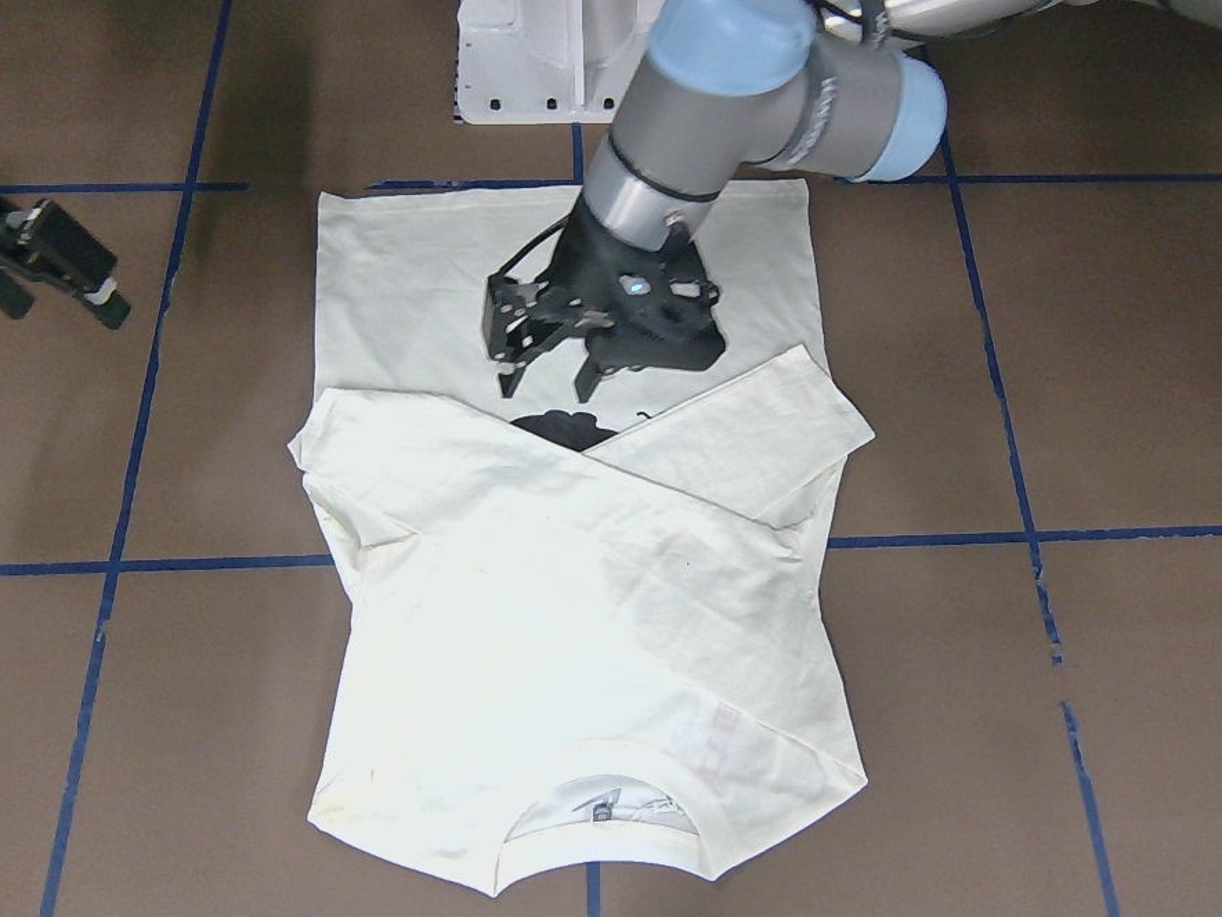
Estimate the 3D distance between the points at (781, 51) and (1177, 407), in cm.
65.0
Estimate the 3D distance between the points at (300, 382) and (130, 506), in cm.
17.9
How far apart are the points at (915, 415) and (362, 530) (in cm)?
51.8
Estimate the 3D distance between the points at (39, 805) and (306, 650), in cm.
21.8
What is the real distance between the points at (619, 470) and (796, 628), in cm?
20.6
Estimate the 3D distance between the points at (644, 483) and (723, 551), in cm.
9.3
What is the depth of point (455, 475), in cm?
85.0
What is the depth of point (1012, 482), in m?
0.883
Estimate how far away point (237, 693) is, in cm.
77.3
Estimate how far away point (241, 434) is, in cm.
86.5
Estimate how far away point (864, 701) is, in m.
0.786
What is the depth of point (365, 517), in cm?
83.7
